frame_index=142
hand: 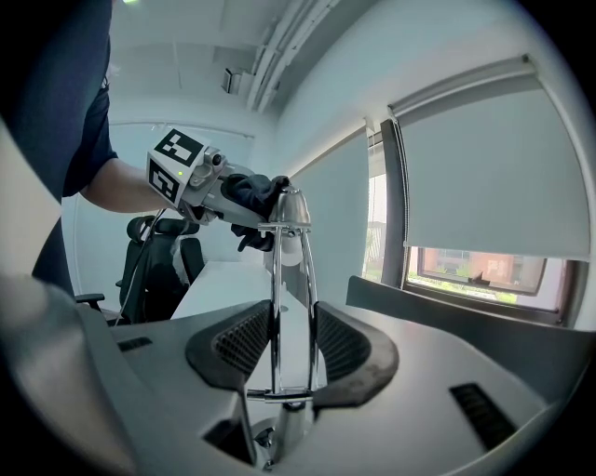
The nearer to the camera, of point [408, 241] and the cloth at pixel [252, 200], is the cloth at pixel [252, 200].
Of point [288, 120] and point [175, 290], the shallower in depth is point [175, 290].
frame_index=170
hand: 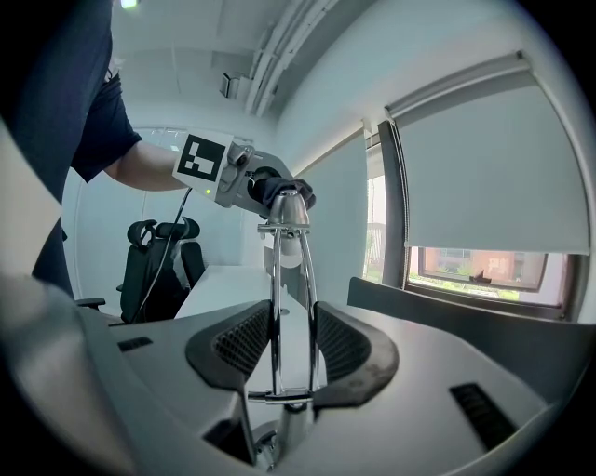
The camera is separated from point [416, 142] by 42.8 centimetres.
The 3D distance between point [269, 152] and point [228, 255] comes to 144.2 centimetres.
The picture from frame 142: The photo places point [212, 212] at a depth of 19.4 centimetres.
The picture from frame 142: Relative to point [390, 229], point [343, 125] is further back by 8.8 centimetres.
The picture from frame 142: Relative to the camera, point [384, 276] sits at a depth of 58.8 centimetres.
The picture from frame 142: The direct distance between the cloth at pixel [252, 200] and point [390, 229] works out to 62.5 centimetres.
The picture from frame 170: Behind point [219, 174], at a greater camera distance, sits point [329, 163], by 70.7 centimetres.
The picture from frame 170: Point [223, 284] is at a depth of 91.3 centimetres.
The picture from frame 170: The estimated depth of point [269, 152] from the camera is 174.3 centimetres.
